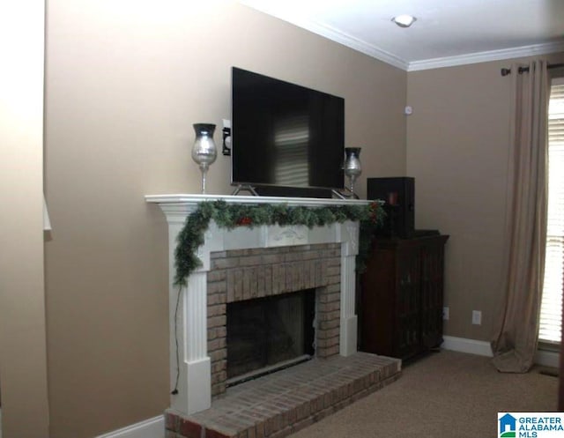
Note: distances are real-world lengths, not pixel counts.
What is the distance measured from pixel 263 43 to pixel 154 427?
7.68 feet

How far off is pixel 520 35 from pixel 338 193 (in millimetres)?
1767

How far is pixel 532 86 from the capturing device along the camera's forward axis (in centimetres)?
430

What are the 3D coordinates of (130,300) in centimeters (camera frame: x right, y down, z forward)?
(-76, 41, 286)

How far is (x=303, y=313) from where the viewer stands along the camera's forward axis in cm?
395

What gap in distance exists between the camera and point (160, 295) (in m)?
2.99

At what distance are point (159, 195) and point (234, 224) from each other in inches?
17.2

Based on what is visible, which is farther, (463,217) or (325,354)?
(463,217)

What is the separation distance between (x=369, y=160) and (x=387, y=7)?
53.9 inches

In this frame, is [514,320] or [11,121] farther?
[514,320]

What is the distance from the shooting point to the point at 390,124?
16.0 feet

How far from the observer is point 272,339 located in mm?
3688

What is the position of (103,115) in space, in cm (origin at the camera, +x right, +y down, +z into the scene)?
(-85, -49, 270)

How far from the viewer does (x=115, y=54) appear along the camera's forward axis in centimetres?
275

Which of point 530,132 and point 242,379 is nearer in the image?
point 242,379

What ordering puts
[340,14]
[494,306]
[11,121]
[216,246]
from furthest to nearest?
[494,306]
[340,14]
[216,246]
[11,121]

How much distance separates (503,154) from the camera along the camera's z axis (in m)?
4.60

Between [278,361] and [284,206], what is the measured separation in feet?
3.61

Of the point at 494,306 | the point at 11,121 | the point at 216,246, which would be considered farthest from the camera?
the point at 494,306

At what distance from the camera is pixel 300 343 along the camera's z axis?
3.93 meters

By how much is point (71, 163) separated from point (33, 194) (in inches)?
15.0

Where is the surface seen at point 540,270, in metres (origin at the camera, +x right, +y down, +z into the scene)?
(1.94, 0.39, 4.27)

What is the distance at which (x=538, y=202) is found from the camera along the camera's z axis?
14.0 ft
